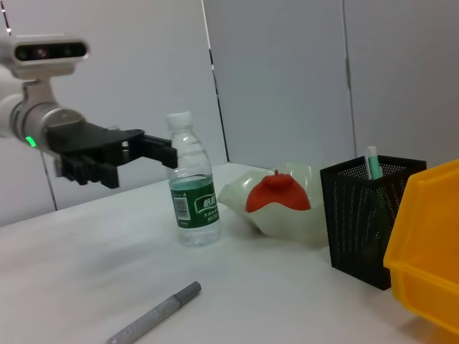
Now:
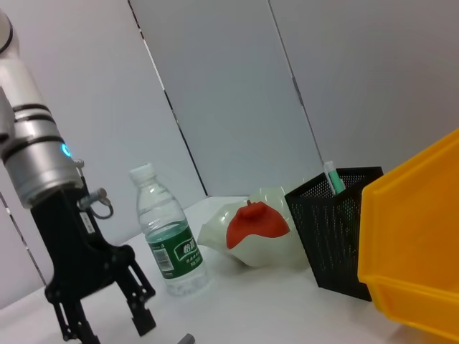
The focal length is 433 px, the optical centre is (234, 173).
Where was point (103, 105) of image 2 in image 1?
[147, 48]
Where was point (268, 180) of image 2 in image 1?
[294, 157]
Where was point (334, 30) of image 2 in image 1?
[403, 17]
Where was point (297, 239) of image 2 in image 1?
[322, 216]
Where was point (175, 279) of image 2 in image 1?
[189, 229]
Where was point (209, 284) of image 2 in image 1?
[220, 242]
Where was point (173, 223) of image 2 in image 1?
[199, 175]
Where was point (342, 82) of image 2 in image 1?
[397, 73]
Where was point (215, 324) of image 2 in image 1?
[222, 279]
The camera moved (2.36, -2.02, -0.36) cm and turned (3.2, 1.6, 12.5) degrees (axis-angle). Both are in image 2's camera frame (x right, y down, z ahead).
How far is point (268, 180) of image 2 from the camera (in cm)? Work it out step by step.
In image 1: (294, 157)
Lens distortion: small
Corrected for the turn = (294, 157) rotated by (-3.2, -1.6, -12.5) degrees = (280, 170)
Shift in x = 280 - 268 = 12 px
Pixels from centre = 280 - 234 = 46 px
Depth = (focal length × move right - pixels from centre × move ahead) / shift = (433 × 2.36 - 46 × (-0.36)) / 12 = (1021.88 - (-16.56)) / 12 = 1038.44 / 12 = 86.5 cm
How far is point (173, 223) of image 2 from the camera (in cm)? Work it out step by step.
In image 1: (199, 175)
Lens distortion: small
Corrected for the turn = (199, 175) rotated by (-3.2, -1.6, -12.5) degrees = (191, 208)
Shift in x = 191 - 173 = 18 px
Pixels from centre = 191 - 234 = -43 px
Depth = (focal length × move right - pixels from centre × move ahead) / shift = (433 × 2.36 - (-43) × (-0.36)) / 18 = (1021.88 - 15.48) / 18 = 1006.4 / 18 = 55.9 cm
